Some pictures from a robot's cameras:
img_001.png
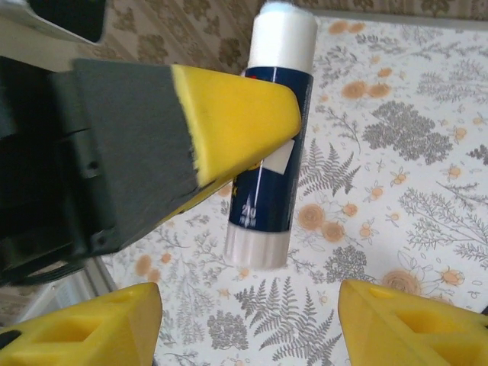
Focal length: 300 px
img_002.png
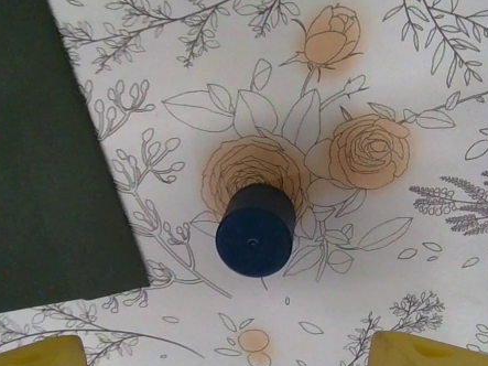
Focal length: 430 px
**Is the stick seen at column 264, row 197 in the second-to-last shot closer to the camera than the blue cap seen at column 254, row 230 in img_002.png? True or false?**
True.

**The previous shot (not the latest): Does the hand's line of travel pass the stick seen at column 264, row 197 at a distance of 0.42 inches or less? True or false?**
False.

